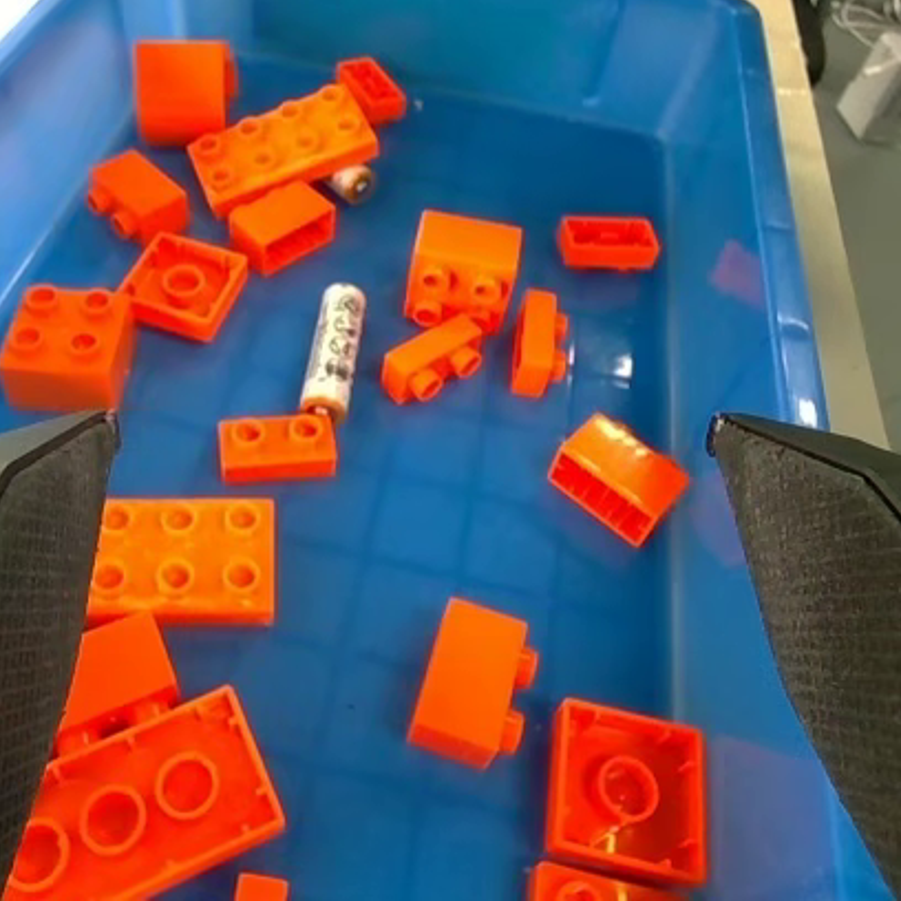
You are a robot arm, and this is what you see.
1. So in this shot, is the battery at 327,383 right or left of the small orange toy brick at 464,723?
left
2. In the image, does the battery at 327,383 appear up or down from the small orange toy brick at 464,723?
up
3. For grasp planning: is the width of the small orange toy brick at 464,723 more than 4 centimeters? (Y/N)
N
